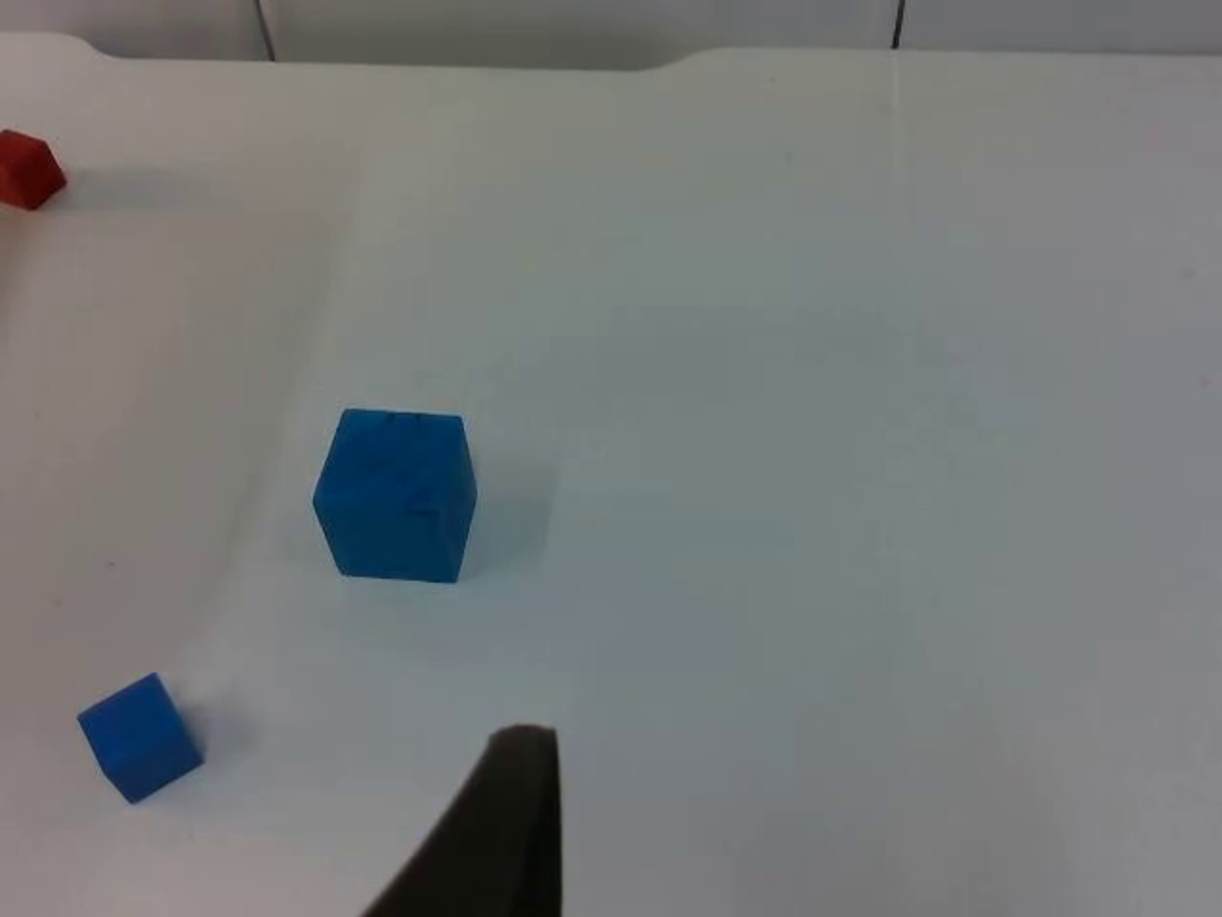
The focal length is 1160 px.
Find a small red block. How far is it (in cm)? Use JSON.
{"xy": [31, 176], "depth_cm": 63.6}
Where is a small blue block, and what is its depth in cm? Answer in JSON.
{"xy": [396, 482], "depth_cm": 44.2}
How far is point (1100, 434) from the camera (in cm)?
50.9
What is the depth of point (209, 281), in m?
0.599
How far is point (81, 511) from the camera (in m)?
0.504
